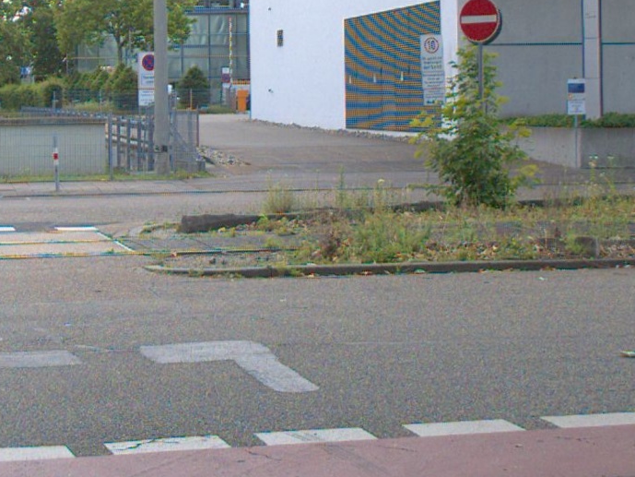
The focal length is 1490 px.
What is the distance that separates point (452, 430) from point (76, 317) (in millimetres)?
3948

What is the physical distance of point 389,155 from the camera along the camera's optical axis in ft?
113

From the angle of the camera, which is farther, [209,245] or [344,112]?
[344,112]

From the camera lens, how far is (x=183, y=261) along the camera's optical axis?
14.9 m

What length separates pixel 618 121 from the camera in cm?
3199

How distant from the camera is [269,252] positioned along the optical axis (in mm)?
15681

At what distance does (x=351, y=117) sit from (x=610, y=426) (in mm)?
40313

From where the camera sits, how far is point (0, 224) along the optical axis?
1902 centimetres

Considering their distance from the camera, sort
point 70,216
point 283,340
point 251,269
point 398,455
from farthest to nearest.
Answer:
point 70,216 > point 251,269 > point 283,340 > point 398,455

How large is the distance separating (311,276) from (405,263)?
91 centimetres

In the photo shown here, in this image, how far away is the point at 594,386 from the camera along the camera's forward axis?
8.18 meters

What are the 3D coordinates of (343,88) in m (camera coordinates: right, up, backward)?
(0.83, 4.58, -47.89)

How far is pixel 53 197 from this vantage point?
24786 mm

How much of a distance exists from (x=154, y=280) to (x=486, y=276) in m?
2.83

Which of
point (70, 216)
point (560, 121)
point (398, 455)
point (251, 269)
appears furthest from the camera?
point (560, 121)

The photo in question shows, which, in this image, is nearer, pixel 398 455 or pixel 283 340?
pixel 398 455

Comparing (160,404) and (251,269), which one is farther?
(251,269)

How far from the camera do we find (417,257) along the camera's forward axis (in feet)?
45.9

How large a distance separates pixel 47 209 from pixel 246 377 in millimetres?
14286

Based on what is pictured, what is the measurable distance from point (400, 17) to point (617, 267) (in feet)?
95.4

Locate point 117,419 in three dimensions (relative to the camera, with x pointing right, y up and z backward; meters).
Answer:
(-0.97, -0.83, -7.21)

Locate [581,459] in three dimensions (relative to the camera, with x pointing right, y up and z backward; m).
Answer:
(1.08, -0.87, -6.49)

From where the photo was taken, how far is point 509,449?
678 cm
